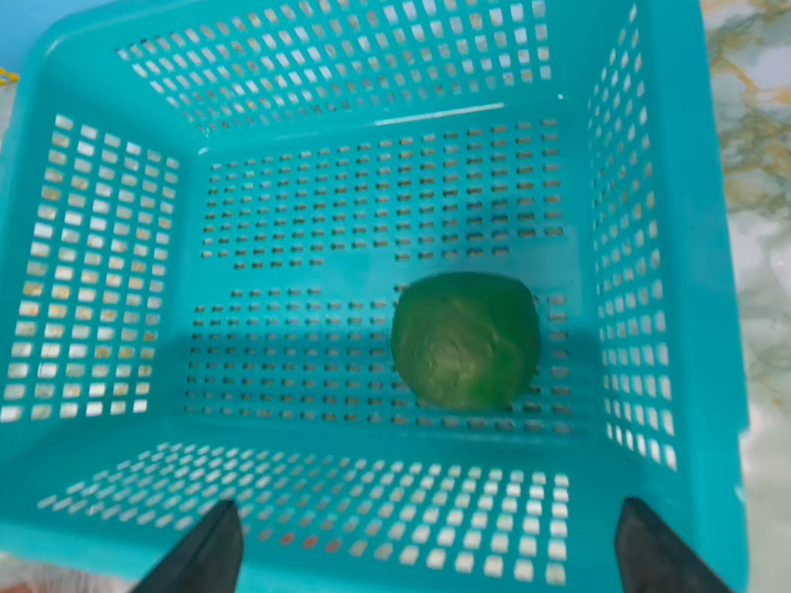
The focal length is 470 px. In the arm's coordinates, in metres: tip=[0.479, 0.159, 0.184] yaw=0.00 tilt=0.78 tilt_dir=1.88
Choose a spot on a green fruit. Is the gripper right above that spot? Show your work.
Green fruit: at (467, 322)
Going straight down, the gripper lands at: (509, 446)
Gap right in the picture ≈ -0.008 m
Gap up in the picture ≈ 0.052 m
Picture right, in the arm's axes = (cos(yaw), sin(yaw)) = (cos(0.00), sin(0.00)) = (1.000, 0.000)
Picture up, in the arm's axes = (-sin(yaw), cos(yaw)) = (0.000, 1.000)
Move = gap right * picture right + gap up * picture up = -0.008 * (1.000, 0.000) + 0.052 * (0.000, 1.000) = (-0.008, 0.052) m
Target = tip + move = (0.479, 0.159) + (-0.008, 0.052) = (0.471, 0.211) m
Distance to move = sqrt((-0.008)^2 + 0.052^2) = 0.053 m
Lined up (within 0.02 m)? 0.053 >= 0.02, so no
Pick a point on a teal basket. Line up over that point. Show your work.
Teal basket: at (387, 107)
Going straight down, the gripper lands at: (509, 446)
Gap right in the picture ≈ -0.068 m
Gap up in the picture ≈ 0.192 m
Picture right, in the arm's axes = (cos(yaw), sin(yaw)) = (cos(0.00), sin(0.00)) = (1.000, 0.000)
Picture up, in the arm's axes = (-sin(yaw), cos(yaw)) = (0.000, 1.000)
Move = gap right * picture right + gap up * picture up = -0.068 * (1.000, 0.000) + 0.192 * (0.000, 1.000) = (-0.068, 0.192) m
Target = tip + move = (0.479, 0.159) + (-0.068, 0.192) = (0.411, 0.351) m
Distance to move = sqrt((-0.068)^2 + 0.192^2) = 0.204 m
Already lined up (within 0.02 m)? 0.204 >= 0.02, so no
